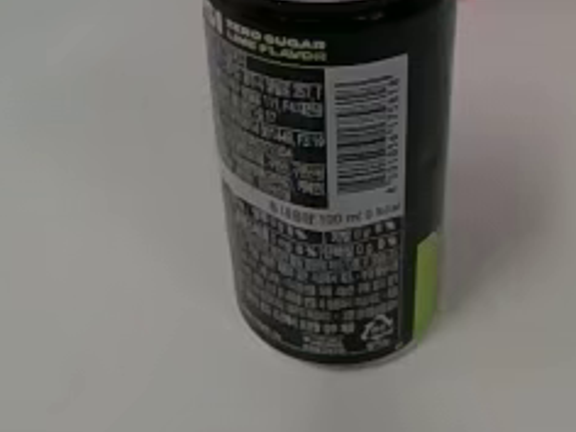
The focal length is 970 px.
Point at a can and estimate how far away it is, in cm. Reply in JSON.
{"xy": [330, 45], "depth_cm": 17.7}
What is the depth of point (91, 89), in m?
0.329
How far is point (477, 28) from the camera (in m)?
0.354
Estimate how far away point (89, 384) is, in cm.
22.7
